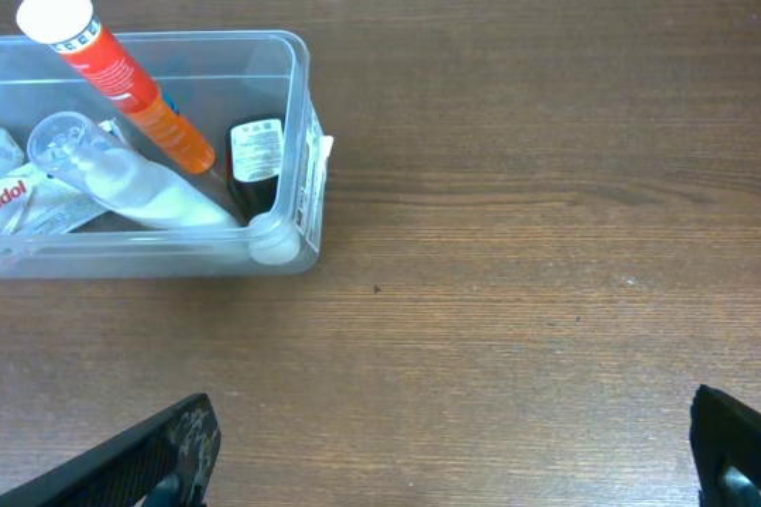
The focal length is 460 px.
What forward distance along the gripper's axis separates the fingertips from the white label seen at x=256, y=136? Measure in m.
0.244

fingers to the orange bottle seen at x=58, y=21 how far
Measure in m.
0.268

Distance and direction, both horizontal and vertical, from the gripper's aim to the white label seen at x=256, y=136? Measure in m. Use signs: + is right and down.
(-0.124, -0.014)

